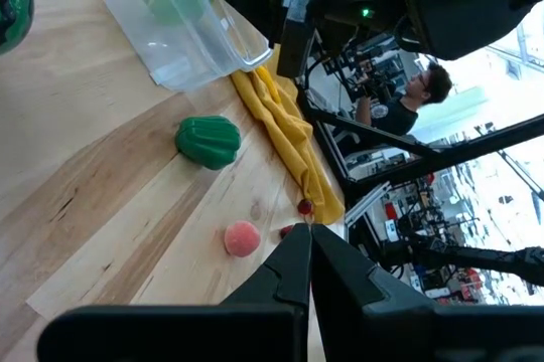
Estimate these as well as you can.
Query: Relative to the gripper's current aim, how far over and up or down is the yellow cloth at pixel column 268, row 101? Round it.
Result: The offset is 4 cm to the left and 1 cm up.
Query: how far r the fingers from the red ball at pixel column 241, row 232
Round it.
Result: 20 cm from the fingertips.
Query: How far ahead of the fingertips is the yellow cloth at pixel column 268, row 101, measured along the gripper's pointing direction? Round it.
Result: Around 41 cm to go.
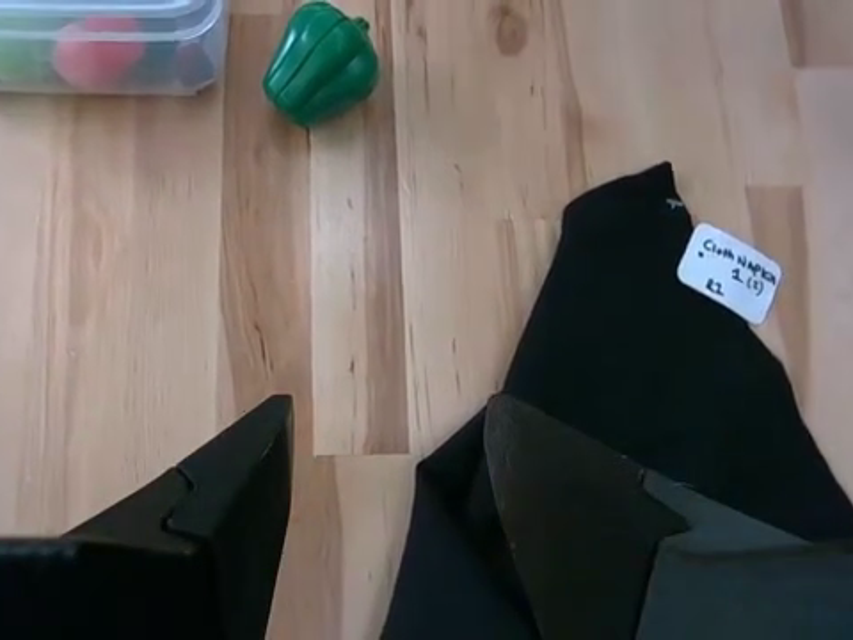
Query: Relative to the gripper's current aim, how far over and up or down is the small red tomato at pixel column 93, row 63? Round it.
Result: The offset is 13 cm to the left and 8 cm up.
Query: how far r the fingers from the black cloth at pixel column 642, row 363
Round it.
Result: 20 cm from the fingertips.
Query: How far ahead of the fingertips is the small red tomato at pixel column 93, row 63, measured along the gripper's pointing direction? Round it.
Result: Around 18 cm to go.
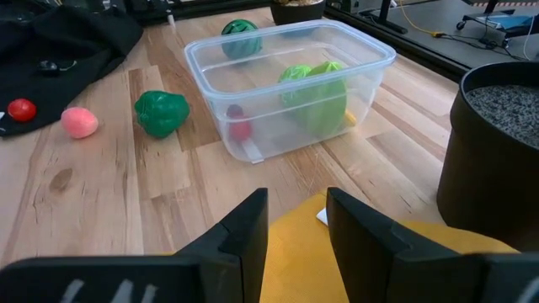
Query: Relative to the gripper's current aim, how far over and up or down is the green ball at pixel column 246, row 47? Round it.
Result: The offset is 4 cm to the left and 6 cm up.
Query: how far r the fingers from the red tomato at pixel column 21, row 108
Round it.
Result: 36 cm from the fingertips.
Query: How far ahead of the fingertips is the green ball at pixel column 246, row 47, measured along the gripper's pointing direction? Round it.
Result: Around 22 cm to go.
